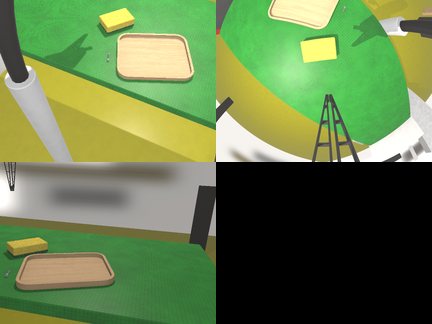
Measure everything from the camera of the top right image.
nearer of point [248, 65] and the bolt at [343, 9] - the bolt at [343, 9]
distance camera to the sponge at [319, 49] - 0.26 metres
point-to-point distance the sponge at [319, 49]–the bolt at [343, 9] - 0.17 metres
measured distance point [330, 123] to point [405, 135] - 0.80 metres
